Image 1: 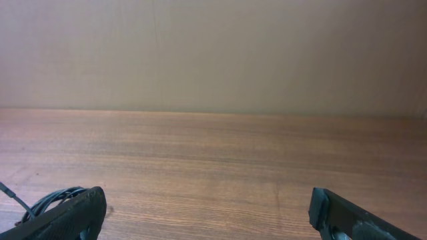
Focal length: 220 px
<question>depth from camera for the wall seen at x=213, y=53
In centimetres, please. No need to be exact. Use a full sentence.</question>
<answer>The wall seen at x=213, y=53 lies at roughly 57 centimetres from the camera.</answer>
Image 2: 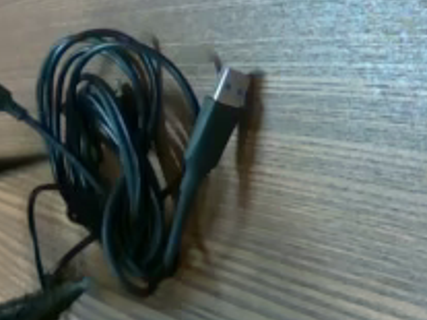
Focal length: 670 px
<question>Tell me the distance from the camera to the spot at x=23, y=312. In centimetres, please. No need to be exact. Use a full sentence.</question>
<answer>The camera is separated from the spot at x=23, y=312 by 32 centimetres.</answer>
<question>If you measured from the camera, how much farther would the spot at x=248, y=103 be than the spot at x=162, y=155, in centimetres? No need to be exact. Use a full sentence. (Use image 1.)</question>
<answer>The range offset of the spot at x=248, y=103 beyond the spot at x=162, y=155 is 17 centimetres.</answer>
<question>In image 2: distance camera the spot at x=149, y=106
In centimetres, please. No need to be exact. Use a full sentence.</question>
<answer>From the look of it, the spot at x=149, y=106 is 29 centimetres from the camera.</answer>
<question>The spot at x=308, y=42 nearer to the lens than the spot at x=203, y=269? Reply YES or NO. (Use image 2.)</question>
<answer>YES</answer>
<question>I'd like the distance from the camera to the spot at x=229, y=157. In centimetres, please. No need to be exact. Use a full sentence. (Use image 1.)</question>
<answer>The range from the camera to the spot at x=229, y=157 is 44 centimetres.</answer>
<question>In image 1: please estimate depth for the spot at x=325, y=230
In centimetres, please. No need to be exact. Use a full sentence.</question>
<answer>The depth of the spot at x=325, y=230 is 9 centimetres.</answer>
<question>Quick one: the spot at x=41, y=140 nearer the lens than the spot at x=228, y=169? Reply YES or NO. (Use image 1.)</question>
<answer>NO</answer>
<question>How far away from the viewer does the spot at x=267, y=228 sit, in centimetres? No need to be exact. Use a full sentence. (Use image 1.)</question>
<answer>The distance from the camera to the spot at x=267, y=228 is 29 centimetres.</answer>
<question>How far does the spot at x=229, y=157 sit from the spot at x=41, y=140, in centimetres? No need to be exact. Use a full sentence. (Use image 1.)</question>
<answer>A straight line from the spot at x=41, y=140 to the spot at x=229, y=157 would be 45 centimetres long.</answer>
